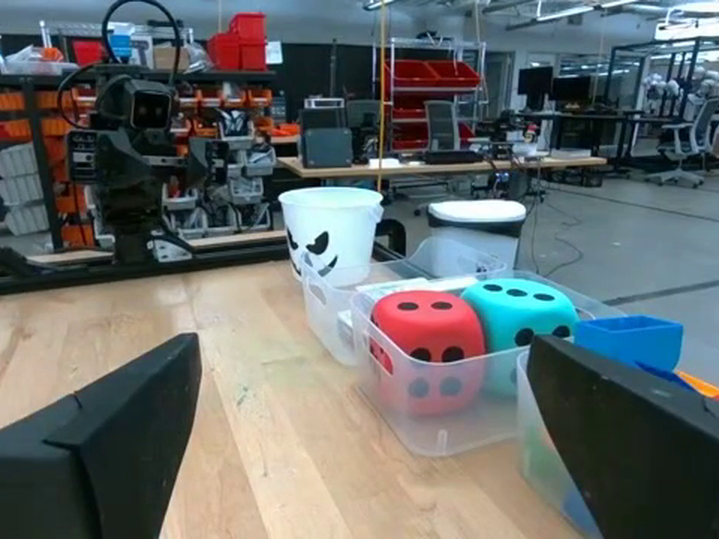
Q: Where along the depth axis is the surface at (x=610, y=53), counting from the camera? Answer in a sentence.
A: In camera coordinates, the surface at (x=610, y=53) has a depth of 5.26 meters.
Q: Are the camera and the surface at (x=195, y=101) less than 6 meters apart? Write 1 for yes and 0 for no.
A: 1
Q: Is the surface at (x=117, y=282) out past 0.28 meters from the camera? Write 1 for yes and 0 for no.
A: 1
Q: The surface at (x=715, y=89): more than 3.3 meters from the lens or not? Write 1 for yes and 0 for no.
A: 1
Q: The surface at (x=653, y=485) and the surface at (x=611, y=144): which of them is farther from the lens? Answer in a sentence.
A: In this photo, of the surface at (x=653, y=485) and the surface at (x=611, y=144), the more distant one is the surface at (x=611, y=144).
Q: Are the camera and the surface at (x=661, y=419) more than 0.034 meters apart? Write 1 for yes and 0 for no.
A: 1
